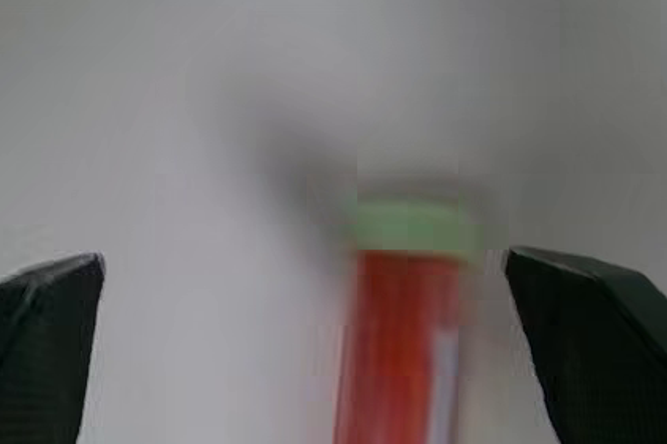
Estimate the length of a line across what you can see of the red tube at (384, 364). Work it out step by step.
Actual span ≈ 2.8 cm
Edges: (342, 360), (457, 371)
Span in the image = √((457 - 342)² + (371 - 360)²) = 116 px
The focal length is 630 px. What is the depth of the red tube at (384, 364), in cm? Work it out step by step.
Depth = focal length × actual span / span in the image = 630 × 2.8 / 116 = 15.2 cm
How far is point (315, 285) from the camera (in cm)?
15.8
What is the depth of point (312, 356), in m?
0.16
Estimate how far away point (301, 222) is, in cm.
16.0
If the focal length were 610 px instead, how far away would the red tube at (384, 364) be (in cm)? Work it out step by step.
Depth = focal length × actual span / span in the image = 610 × 2.8 / 116 = 14.7 cm
